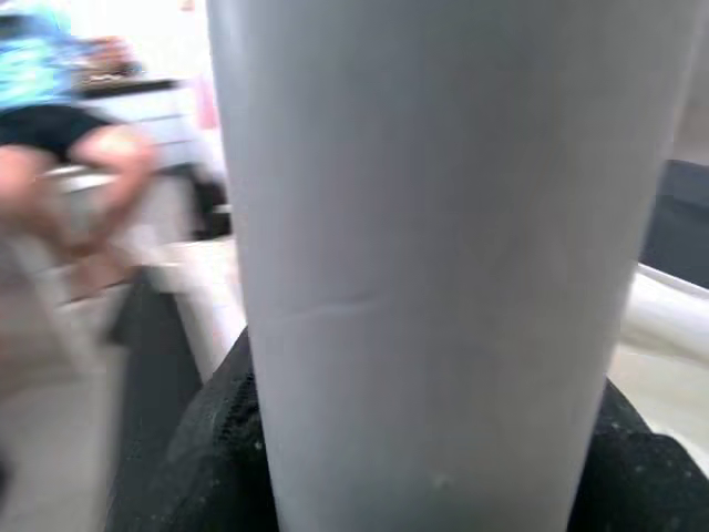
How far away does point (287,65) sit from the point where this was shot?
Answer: About 47 mm.
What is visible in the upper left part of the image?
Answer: A seated person in dark shorts
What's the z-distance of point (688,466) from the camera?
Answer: About 62 mm.
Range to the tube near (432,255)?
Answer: About 49 mm.
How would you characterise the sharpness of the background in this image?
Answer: The background is noticeably blurred.
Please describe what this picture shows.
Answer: A smooth grey tapered cylindrical object fills the centre of the view between dark gripper parts, while a person with bare legs sits in a blurred, bright room at the left.
